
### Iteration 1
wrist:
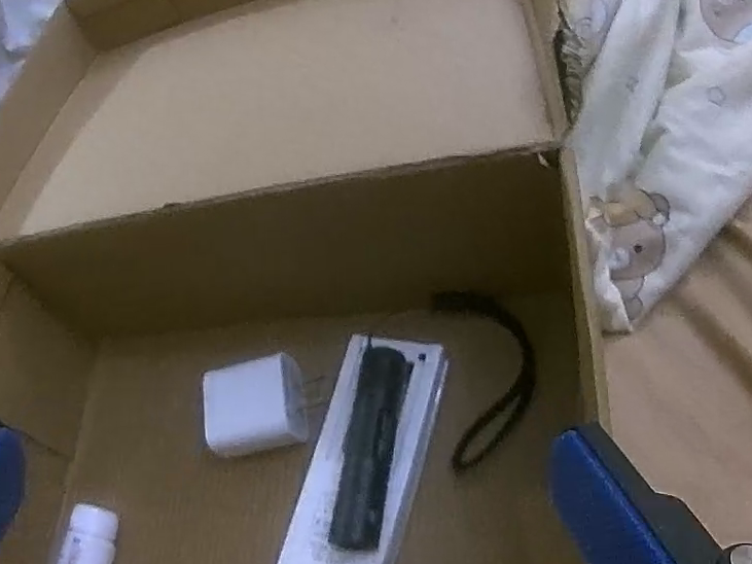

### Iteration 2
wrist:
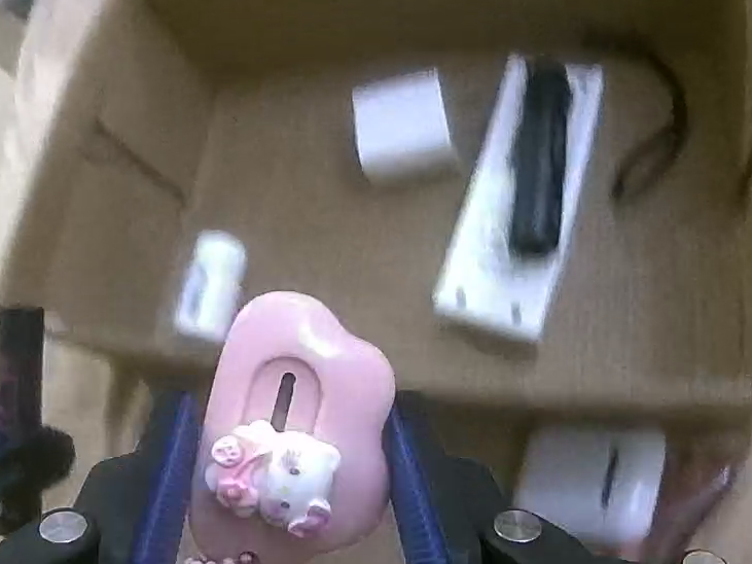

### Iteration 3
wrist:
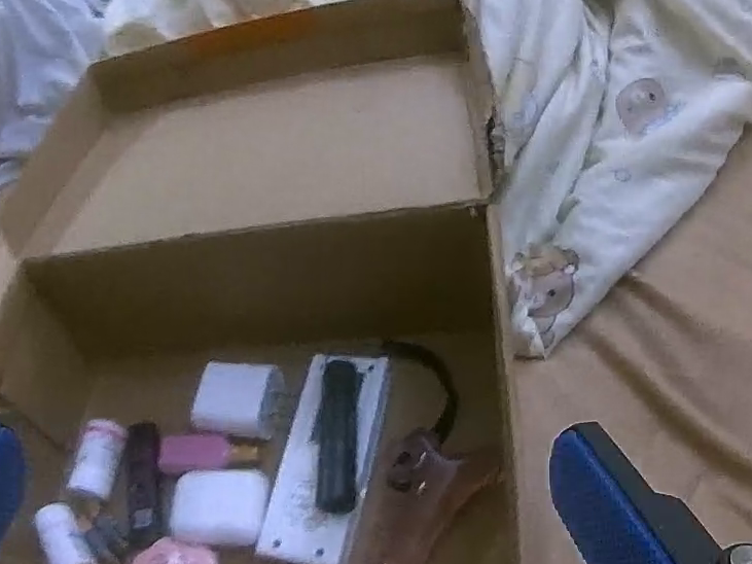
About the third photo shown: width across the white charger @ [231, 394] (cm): 5
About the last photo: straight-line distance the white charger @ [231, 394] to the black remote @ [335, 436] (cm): 7
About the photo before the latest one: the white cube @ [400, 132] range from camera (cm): 27
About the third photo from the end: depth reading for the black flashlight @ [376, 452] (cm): 24
